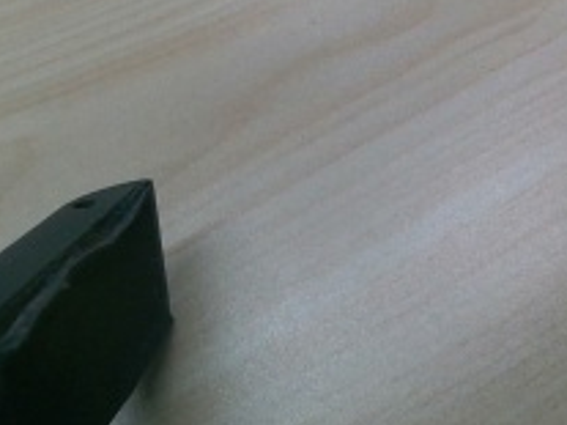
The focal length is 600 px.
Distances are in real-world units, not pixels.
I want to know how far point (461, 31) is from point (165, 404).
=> approximately 9.0 centimetres
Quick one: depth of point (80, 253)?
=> approximately 7.3 centimetres
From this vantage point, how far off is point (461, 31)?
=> approximately 12.0 centimetres
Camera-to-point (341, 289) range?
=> approximately 10.3 centimetres
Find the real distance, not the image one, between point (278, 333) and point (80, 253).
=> approximately 4.0 centimetres
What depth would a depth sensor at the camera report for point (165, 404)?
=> approximately 10.0 centimetres
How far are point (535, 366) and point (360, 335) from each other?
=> approximately 2.9 centimetres
